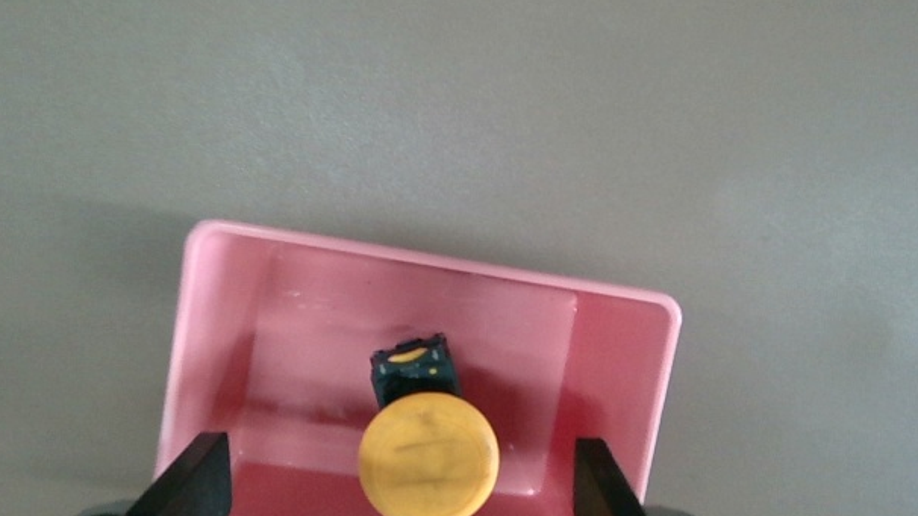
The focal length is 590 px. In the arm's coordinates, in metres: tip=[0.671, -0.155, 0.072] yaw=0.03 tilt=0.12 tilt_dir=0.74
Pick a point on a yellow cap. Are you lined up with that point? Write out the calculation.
Yellow cap: at (430, 448)
Going straight down, the gripper lands at: (407, 451)
Error right in the picture ≈ 0.006 m
Error up in the picture ≈ 0.003 m
Picture right, in the arm's axes = (cos(yaw), sin(yaw)) = (cos(0.03), sin(0.03)) = (1.000, 0.030)
Picture up, in the arm's axes = (-sin(yaw), cos(yaw)) = (-0.030, 1.000)
Move = error right × picture right + error up × picture up = 0.006 × (1.000, 0.030) + 0.003 × (-0.030, 1.000) = (0.006, 0.003) m
Target = tip + move = (0.671, -0.155) + (0.006, 0.003) = (0.677, -0.152) m
Distance to move = √(0.006² + 0.003²) = 0.007 m
Lined up (within 0.02 m)? 0.007 < 0.02, so yes
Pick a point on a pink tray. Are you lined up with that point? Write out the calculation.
Pink tray: at (561, 357)
Going straight down, the gripper lands at: (407, 451)
Error right in the picture ≈ 0.067 m
Error up in the picture ≈ 0.006 m
Picture right, in the arm's axes = (cos(yaw), sin(yaw)) = (cos(0.03), sin(0.03)) = (1.000, 0.030)
Picture up, in the arm's axes = (-sin(yaw), cos(yaw)) = (-0.030, 1.000)
Move = error right × picture right + error up × picture up = 0.067 × (1.000, 0.030) + 0.006 × (-0.030, 1.000) = (0.067, 0.008) m
Target = tip + move = (0.671, -0.155) + (0.067, 0.008) = (0.738, -0.147) m
Distance to move = √(0.067² + 0.008²) = 0.067 m
Lined up (within 0.02 m)? 0.067 ≥ 0.02, so no
